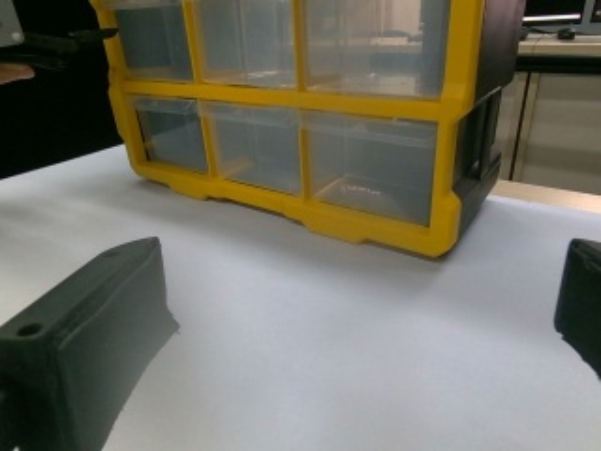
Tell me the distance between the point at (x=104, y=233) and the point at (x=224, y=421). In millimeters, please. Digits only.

253

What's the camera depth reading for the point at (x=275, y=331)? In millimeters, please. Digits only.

254

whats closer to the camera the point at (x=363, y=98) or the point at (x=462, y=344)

point at (x=462, y=344)

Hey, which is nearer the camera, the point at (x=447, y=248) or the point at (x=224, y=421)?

point at (x=224, y=421)

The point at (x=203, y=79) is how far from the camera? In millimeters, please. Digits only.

389

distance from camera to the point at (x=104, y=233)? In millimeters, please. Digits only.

388

